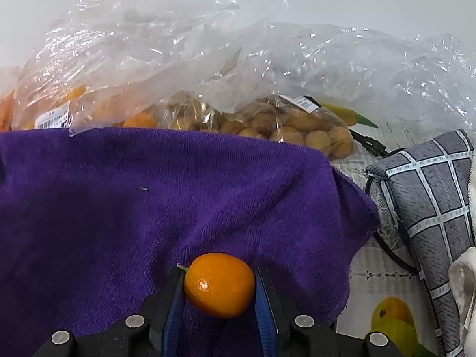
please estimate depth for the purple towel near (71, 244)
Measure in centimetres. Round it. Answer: approximately 15 centimetres
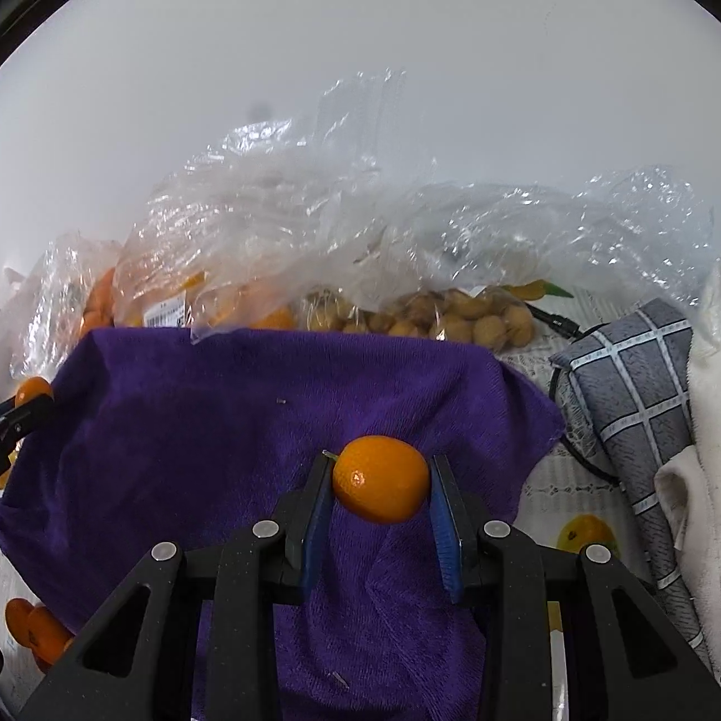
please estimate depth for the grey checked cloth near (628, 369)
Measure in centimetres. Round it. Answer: approximately 15 centimetres
